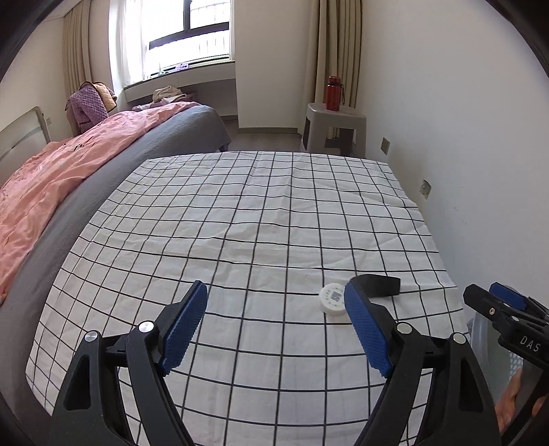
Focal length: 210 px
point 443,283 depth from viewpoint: 9.5 inches.
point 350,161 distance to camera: 19.9 inches.
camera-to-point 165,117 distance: 29.4 inches.
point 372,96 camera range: 45.5 inches.
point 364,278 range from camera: 8.7 inches.
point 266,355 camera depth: 7.6 inches.
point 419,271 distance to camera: 10.3 inches.
